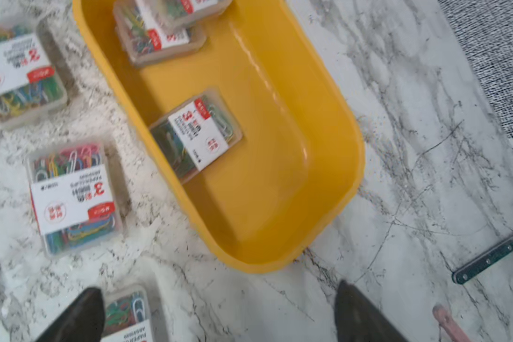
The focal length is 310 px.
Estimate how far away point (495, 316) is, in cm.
37.2
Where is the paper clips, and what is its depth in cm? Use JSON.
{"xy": [195, 133], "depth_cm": 25.3}
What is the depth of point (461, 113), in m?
0.440
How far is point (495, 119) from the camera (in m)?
0.466
